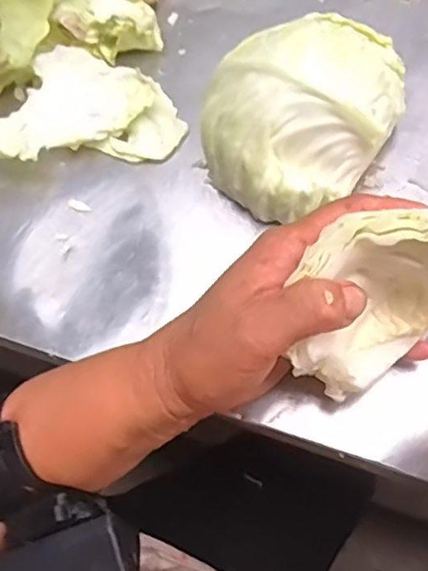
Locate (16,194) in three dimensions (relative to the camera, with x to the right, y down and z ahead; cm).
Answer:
(-11.8, -5.4, 39.3)

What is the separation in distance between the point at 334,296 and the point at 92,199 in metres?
0.197

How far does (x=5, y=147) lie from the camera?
0.383 meters

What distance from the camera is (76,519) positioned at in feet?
0.956

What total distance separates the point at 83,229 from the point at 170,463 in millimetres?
306

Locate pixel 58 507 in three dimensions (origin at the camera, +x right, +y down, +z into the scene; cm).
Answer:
(-7.0, 10.1, 29.2)

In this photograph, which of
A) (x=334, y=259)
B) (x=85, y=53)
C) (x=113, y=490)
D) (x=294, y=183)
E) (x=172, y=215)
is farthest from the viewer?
(x=113, y=490)

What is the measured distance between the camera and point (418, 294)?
283mm

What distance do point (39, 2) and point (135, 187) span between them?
0.136 m

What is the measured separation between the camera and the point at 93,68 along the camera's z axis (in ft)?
1.360

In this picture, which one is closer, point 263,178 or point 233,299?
point 233,299

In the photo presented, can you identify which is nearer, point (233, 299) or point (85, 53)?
point (233, 299)

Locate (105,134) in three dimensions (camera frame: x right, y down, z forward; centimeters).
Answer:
(-6.6, -9.3, 39.9)

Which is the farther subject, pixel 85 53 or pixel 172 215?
pixel 85 53

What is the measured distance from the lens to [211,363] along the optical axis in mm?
256

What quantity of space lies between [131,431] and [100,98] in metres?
0.222

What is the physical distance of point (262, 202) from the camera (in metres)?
0.353

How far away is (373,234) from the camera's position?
0.246 meters

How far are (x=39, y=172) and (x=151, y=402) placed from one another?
0.613 ft

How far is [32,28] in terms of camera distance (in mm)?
410

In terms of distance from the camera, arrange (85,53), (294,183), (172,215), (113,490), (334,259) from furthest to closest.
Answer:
(113,490), (85,53), (172,215), (294,183), (334,259)

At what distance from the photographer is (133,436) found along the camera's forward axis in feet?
0.956

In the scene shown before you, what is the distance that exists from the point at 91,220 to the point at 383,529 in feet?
2.732
